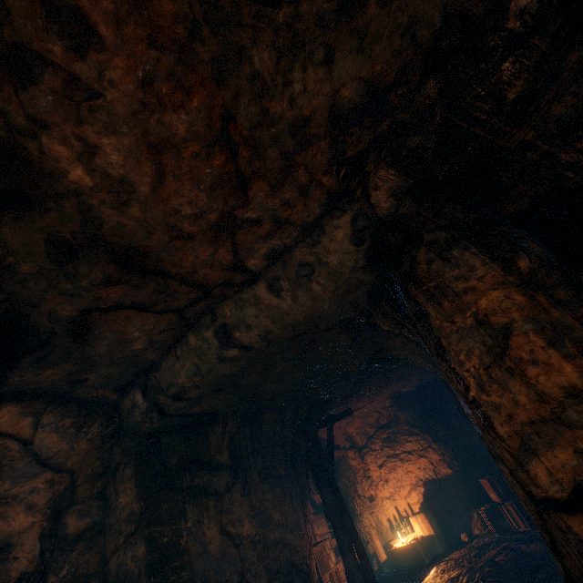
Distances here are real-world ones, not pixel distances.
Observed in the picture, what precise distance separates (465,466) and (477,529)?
168 centimetres

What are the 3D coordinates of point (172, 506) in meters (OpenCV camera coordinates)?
(-2.06, 3.73, 5.05)

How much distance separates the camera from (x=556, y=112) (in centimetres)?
269

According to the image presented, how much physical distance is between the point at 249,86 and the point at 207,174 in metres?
0.92

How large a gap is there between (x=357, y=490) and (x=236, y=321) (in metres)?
10.2

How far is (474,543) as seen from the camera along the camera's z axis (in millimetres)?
8367

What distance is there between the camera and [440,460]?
1036 cm

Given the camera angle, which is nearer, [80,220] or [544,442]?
[544,442]

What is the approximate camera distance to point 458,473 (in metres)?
9.91

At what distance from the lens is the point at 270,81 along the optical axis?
8.55 feet

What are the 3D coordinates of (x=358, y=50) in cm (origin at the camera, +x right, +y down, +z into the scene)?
(60, -217, 263)

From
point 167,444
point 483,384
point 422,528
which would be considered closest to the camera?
point 483,384

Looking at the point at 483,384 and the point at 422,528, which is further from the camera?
the point at 422,528

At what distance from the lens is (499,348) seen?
2.50m

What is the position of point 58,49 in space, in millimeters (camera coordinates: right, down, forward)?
(-1636, -1700, 2049)

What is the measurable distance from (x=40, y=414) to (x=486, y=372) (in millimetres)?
6075

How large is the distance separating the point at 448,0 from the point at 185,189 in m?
2.95

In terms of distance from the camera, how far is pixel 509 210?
10.6 feet

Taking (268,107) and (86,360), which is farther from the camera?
(86,360)

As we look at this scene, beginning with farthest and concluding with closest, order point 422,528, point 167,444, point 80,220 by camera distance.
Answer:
point 422,528
point 167,444
point 80,220

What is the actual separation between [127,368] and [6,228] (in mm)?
2972

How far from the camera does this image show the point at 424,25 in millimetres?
2643

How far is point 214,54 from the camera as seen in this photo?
2.34 meters
